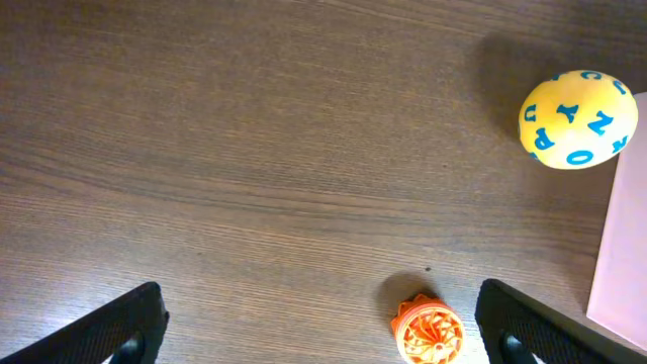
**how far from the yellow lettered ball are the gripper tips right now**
20.3 centimeters.

